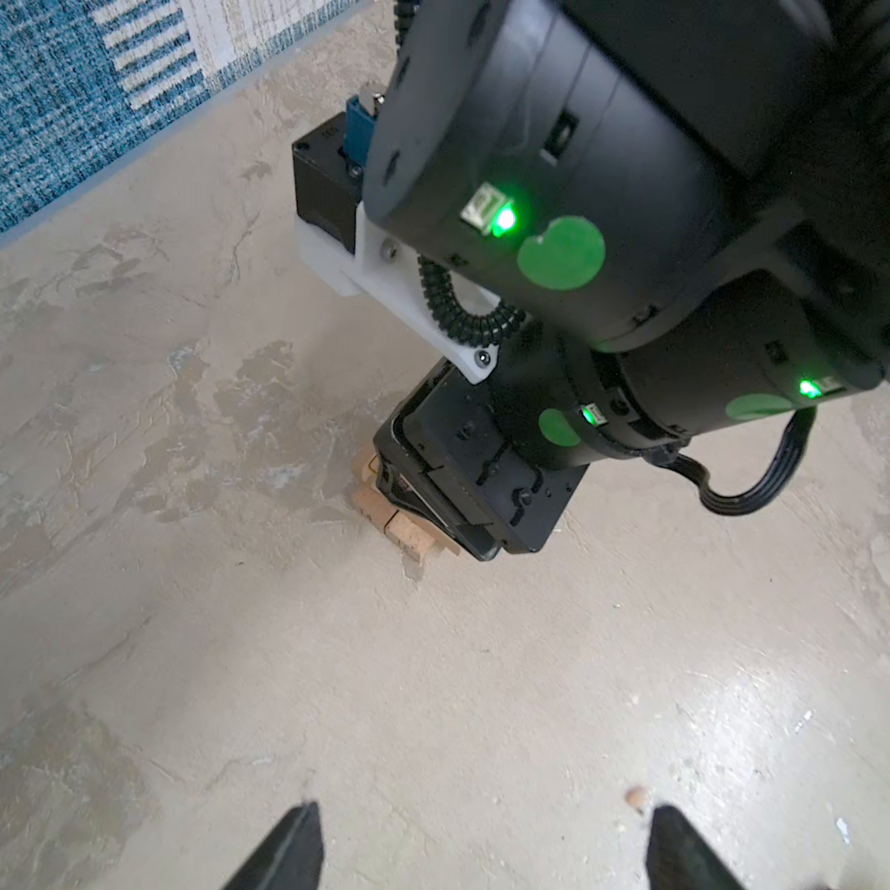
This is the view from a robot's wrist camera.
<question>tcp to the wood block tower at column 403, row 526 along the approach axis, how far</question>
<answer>196 mm from the fingertips.</answer>
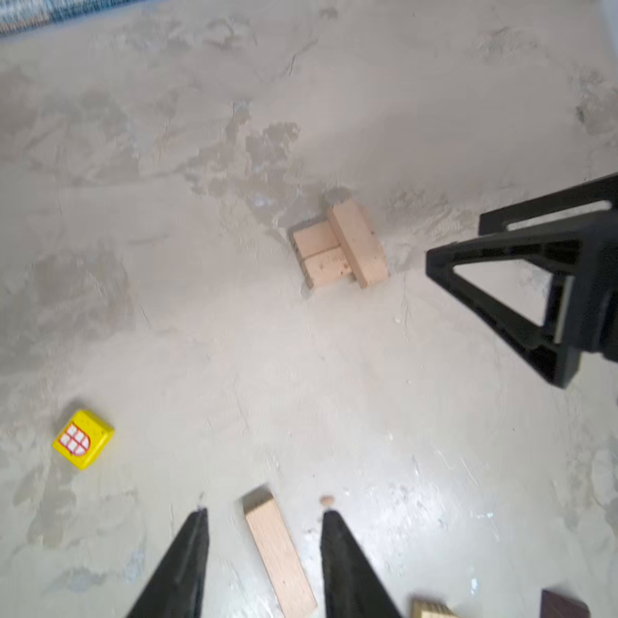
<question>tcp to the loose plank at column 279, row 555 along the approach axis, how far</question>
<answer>87 mm from the fingertips.</answer>
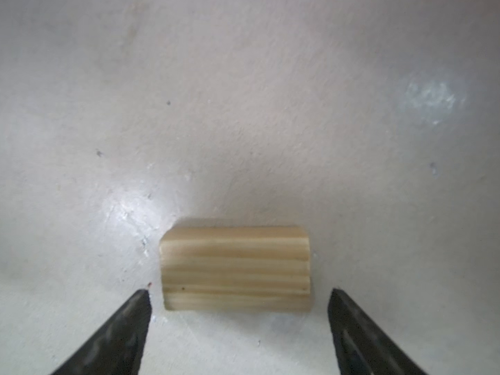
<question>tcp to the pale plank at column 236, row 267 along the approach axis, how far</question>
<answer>6 mm from the fingertips.</answer>
